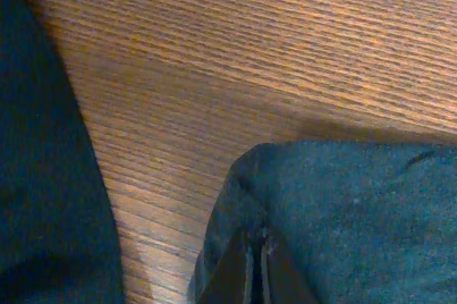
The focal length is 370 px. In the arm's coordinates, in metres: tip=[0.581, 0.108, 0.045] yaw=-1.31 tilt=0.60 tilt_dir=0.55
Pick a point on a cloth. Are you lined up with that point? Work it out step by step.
Cloth: pixel (433, 231)
Spot straight below the gripper: (280, 219)
Error right in the image ~ 0.054 m
Error up in the image ~ -0.003 m
Image right, in the arm's axes = (cos(yaw), sin(yaw)) = (cos(-1.31), sin(-1.31)) = (0.258, -0.966)
Image up, in the arm's axes = (-sin(yaw), cos(yaw)) = (0.966, 0.258)
Move = error right * image right + error up * image up = 0.054 * (0.258, -0.966) + (-0.003) * (0.966, 0.258) = (0.011, -0.053) m
Goal = tip + move = (0.581, 0.108) + (0.011, -0.053) = (0.592, 0.055) m
Distance to move = sqrt(0.011**2 + (-0.053)**2) = 0.054 m
Lined up (within 0.02 m)? 0.054 >= 0.02, so no
